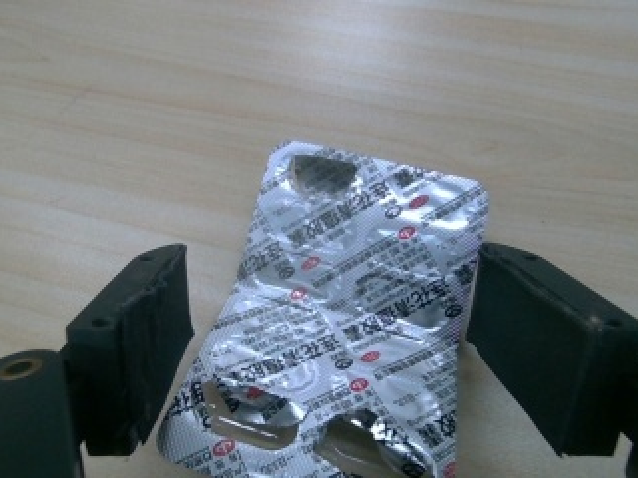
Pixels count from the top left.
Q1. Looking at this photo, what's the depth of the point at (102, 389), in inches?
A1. Depth: 2.5 in.

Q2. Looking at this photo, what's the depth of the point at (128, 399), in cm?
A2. I'd estimate 6.6 cm.

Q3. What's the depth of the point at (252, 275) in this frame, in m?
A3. Close to 0.109 m.

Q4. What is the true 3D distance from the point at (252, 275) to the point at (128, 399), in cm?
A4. Just about 4.7 cm.

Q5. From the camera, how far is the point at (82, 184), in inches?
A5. Maybe 5.2 in.

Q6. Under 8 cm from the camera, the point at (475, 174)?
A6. No.

